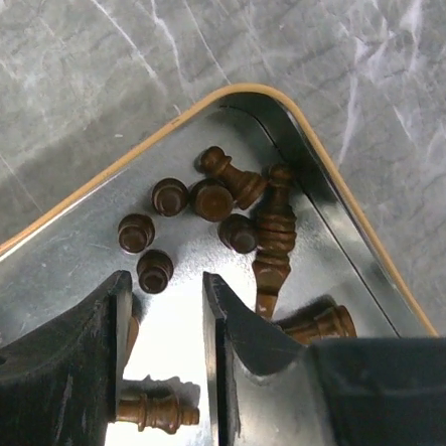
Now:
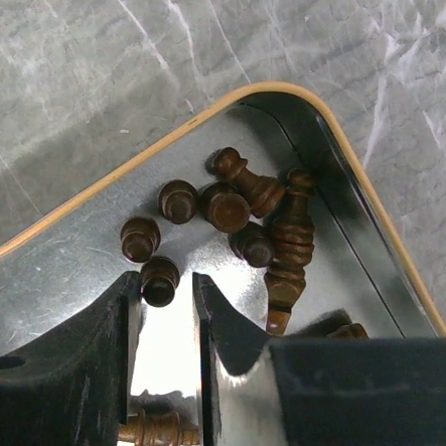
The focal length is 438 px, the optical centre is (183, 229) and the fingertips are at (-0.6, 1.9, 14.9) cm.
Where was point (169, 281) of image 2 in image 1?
[162, 270]
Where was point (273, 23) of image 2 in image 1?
[250, 32]
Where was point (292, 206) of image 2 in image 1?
[274, 198]
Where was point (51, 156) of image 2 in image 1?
[53, 161]
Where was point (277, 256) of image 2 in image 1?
[262, 243]
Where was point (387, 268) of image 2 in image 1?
[366, 254]
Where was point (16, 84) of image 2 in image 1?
[19, 96]
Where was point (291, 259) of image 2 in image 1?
[275, 246]
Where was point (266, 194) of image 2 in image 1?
[249, 187]
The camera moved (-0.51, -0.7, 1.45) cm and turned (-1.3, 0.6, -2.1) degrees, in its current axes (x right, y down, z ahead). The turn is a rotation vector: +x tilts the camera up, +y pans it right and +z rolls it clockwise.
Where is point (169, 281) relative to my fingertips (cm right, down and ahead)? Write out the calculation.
Same point in image 1: (162, 270)
Lens distortion: small
With the camera's turn undone = (162, 270) rotated by (1.3, -0.6, 2.1) degrees = (156, 259)
Disparity in y = 259 - 281 = -22 px
Pixels from centre = 259 - 229 = 30 px
Depth = (focal length * move down - pixels from centre * move ahead) / disparity = (438 * (-0.7) - 30 * 1.45) / (-22) = (-306.6 - 43.5) / (-22) = -350.1 / (-22) = 15.9 cm
Right of the camera = (x - centre x) * depth / focal length = (169 - 183) * 15.9 / 438 = -0.5 cm
Down from the camera = (y - centre y) * depth / focal length = (281 - 229) * 15.9 / 438 = 1.9 cm
From the fingertips = (right, down, depth) - fingertips = (-0.5, 1.9, 15.9) - (-0.6, 1.9, 14.9) = (0.1, 0.0, 1.0) cm
Is that point where the fingertips would close? maybe
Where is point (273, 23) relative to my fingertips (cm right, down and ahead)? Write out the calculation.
Same point in image 1: (250, 32)
Lens distortion: small
With the camera's turn undone = (250, 32) rotated by (1.3, -0.6, 2.1) degrees = (253, 23)
Disparity in x = 253 - 273 = -20 px
Pixels from centre = 253 - 183 = 70 px
Depth = (focal length * move right - pixels from centre * move ahead) / disparity = (438 * (-0.51) - 70 * 1.45) / (-20) = (-223.38 - 101.5) / (-20) = -324.88 / (-20) = 16.2 cm
Right of the camera = (x - centre x) * depth / focal length = (273 - 183) * 16.2 / 438 = 3.3 cm
Down from the camera = (y - centre y) * depth / focal length = (23 - 229) * 16.2 / 438 = -7.6 cm
From the fingertips = (right, down, depth) - fingertips = (3.3, -7.6, 16.2) - (-0.6, 1.9, 14.9) = (3.9, -9.5, 1.3) cm
Is that point where the fingertips would close? no
